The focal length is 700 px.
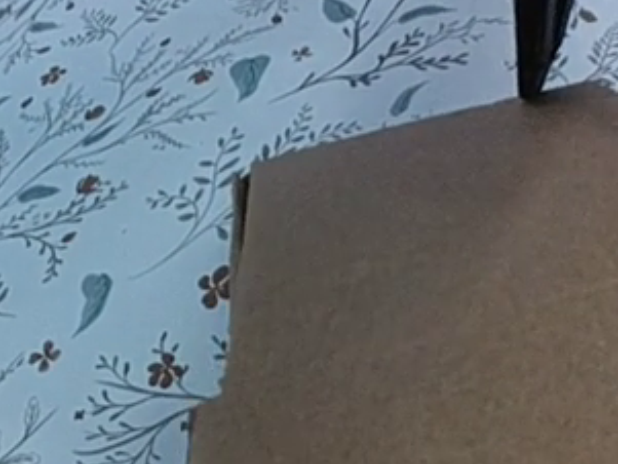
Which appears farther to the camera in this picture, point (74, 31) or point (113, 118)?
point (74, 31)

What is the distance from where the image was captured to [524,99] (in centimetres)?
17.9

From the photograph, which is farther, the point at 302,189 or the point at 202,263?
the point at 202,263

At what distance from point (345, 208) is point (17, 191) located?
21.4cm

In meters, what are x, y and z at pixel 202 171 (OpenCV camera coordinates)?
(-0.043, -0.025, 0.282)

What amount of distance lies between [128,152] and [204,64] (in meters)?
0.07

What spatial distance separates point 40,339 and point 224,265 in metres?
0.07

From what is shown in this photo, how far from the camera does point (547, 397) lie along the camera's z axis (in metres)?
0.08

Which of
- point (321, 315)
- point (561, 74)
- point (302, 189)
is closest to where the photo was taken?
point (321, 315)

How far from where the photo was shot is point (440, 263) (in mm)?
117

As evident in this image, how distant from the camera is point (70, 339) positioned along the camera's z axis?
23.8 centimetres

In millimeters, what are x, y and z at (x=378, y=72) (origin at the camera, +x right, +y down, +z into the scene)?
(31, -68, 298)

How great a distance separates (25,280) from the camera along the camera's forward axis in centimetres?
26.4

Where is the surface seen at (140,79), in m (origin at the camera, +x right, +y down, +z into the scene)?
(-0.083, -0.078, 0.340)

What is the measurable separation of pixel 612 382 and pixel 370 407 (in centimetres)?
3.2

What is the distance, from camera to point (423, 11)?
1.058 feet

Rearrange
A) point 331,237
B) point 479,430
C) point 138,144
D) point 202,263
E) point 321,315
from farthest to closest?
1. point 138,144
2. point 202,263
3. point 331,237
4. point 321,315
5. point 479,430

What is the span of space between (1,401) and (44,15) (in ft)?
0.97

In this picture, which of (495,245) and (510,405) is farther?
(495,245)

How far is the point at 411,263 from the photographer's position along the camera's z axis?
11.9 centimetres

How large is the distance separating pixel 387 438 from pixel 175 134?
0.785 feet

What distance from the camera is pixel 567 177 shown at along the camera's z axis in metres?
0.14

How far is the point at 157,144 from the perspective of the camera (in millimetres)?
301
